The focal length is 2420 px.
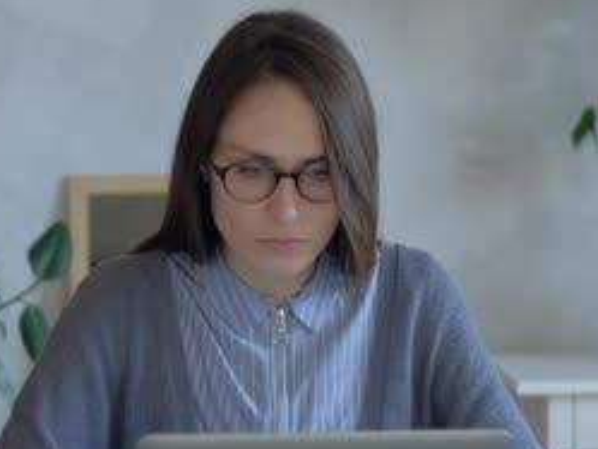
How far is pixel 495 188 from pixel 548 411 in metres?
0.56

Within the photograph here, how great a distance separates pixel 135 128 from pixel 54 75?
179 mm

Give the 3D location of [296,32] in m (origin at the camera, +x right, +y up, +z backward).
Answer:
(0.00, 0.22, -2.80)

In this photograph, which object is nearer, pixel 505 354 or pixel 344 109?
pixel 344 109

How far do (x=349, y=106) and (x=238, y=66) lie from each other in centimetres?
14

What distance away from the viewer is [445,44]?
4.56 metres

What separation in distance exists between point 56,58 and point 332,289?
167cm

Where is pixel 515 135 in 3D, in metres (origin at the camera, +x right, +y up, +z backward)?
(0.41, 0.17, -4.59)

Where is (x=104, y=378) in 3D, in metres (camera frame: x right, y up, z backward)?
(-0.22, -0.18, -2.79)

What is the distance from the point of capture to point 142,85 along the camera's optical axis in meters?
4.47

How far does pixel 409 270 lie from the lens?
290 cm

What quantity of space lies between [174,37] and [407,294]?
1678 millimetres

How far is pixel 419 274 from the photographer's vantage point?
9.52 ft

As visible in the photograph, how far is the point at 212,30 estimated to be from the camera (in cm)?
448

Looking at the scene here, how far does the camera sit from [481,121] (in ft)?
15.0

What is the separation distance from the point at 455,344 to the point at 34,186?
174 cm

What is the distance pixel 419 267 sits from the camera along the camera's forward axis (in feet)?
9.55

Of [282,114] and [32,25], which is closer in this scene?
[282,114]

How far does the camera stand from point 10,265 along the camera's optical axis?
4464mm

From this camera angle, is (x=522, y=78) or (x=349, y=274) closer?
(x=349, y=274)

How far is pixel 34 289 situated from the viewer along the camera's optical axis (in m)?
4.43
